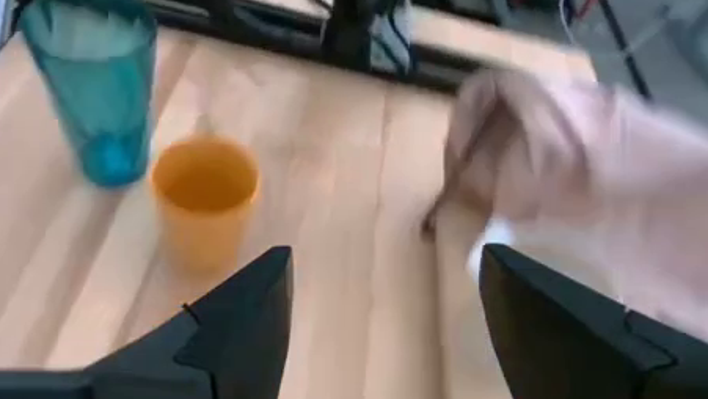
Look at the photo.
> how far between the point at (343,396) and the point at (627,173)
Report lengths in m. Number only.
0.267
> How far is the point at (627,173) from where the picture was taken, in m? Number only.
0.370
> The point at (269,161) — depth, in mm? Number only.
504
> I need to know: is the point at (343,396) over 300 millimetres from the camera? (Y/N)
Y
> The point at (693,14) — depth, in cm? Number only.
289.9
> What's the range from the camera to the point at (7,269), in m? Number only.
0.379
